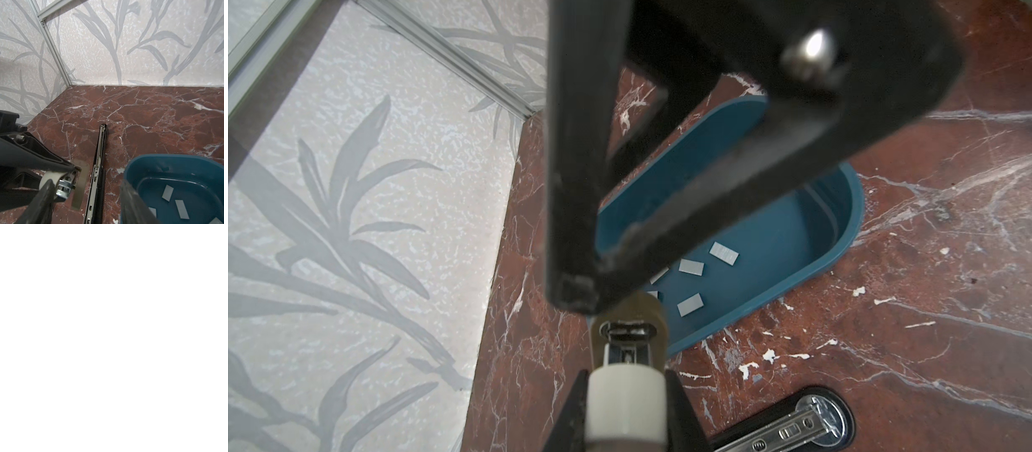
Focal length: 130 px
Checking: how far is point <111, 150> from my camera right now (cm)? 37.8 cm
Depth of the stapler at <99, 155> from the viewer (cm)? 34.2 cm
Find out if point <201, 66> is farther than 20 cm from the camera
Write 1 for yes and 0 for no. 1
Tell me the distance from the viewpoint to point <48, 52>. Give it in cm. 71.7 cm
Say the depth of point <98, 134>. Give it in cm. 43.5 cm
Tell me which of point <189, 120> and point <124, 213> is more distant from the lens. Point <189, 120>
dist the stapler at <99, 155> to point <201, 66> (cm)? 44.6 cm
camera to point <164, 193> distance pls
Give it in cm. 27.4 cm
